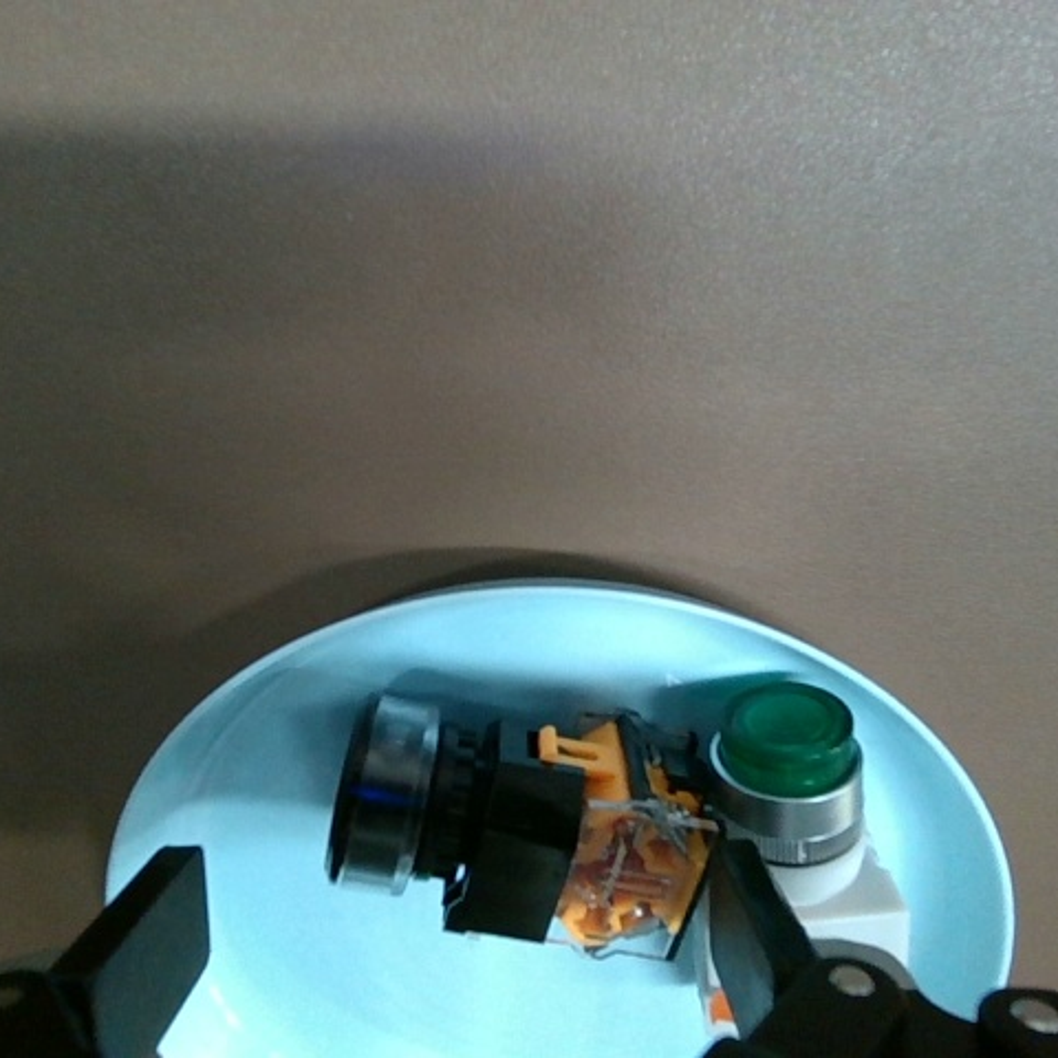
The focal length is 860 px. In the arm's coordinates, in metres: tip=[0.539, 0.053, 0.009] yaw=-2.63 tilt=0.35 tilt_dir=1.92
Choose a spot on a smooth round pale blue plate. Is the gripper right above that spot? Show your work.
Smooth round pale blue plate: at (320, 968)
Where the gripper would land: (462, 861)
Error right in the image ≈ -0.037 m
Error up in the image ≈ -0.047 m
Image right, in the arm's axes = (cos(yaw), sin(yaw)) = (cos(-2.63), sin(-2.63)) = (-0.872, -0.490)
Image up, in the arm's axes = (-sin(yaw), cos(yaw)) = (0.490, -0.872)
Move = error right × image right + error up × image up = -0.037 × (-0.872, -0.490) + (-0.047) × (0.490, -0.872) = (0.009, 0.059) m
New position = tip + move = (0.539, 0.053) + (0.009, 0.059) = (0.548, 0.112) m
Distance to move = √(0.009² + 0.059²) = 0.060 m
Lined up (within 0.02 m)? 0.060 ≥ 0.02, so no
